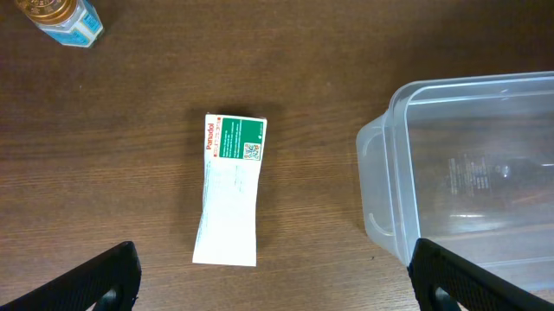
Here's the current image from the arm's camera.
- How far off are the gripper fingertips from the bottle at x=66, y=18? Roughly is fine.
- Around 25 centimetres
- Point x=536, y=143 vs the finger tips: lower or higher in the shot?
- Higher
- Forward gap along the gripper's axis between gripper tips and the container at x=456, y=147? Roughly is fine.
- Around 18 centimetres
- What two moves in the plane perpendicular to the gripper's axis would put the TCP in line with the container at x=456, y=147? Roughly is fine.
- 18 centimetres right and 4 centimetres down
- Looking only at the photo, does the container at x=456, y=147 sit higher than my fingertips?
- Yes
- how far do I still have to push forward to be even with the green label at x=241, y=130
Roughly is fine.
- Around 15 centimetres
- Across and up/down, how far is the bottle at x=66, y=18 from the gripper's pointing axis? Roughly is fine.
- 16 centimetres left and 7 centimetres up
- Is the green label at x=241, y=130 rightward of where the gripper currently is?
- No
